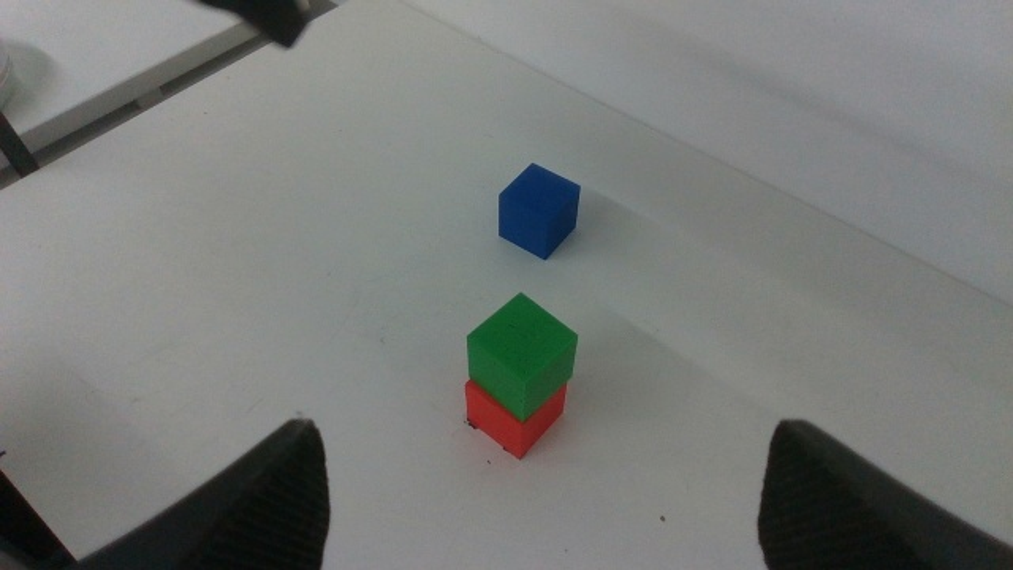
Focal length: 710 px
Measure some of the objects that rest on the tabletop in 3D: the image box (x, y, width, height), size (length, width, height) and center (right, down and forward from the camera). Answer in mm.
1. blue cube: [499, 163, 80, 97], [55, 51, 51], [27, -55, 601] mm

